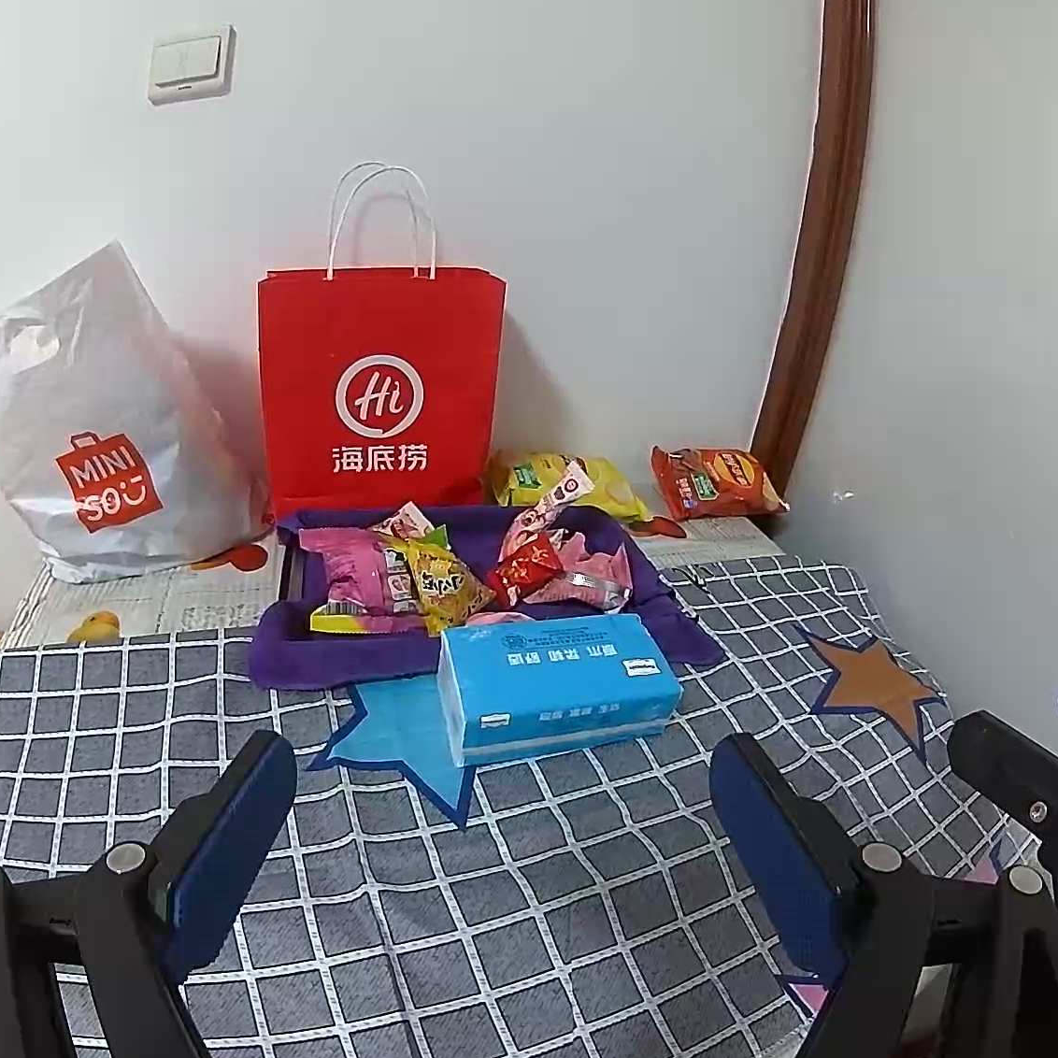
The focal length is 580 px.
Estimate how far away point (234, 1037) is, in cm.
20.2
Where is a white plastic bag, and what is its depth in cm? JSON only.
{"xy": [100, 428], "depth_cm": 39.6}
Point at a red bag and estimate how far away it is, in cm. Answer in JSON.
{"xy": [380, 361], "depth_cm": 49.9}
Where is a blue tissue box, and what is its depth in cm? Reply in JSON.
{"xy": [588, 681], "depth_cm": 37.6}
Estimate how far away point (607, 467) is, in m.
0.709
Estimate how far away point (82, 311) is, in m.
0.317
